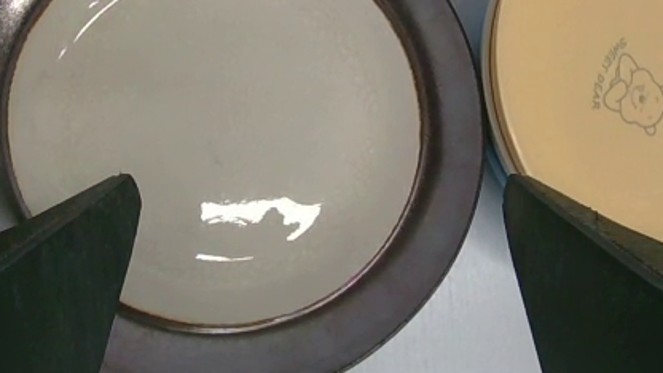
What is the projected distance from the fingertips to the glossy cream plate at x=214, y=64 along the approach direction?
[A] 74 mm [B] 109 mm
B
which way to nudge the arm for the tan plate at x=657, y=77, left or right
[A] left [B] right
B
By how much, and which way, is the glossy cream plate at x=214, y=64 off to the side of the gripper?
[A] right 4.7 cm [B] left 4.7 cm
B
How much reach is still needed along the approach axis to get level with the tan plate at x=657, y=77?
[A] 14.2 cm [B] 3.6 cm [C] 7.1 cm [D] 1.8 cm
A
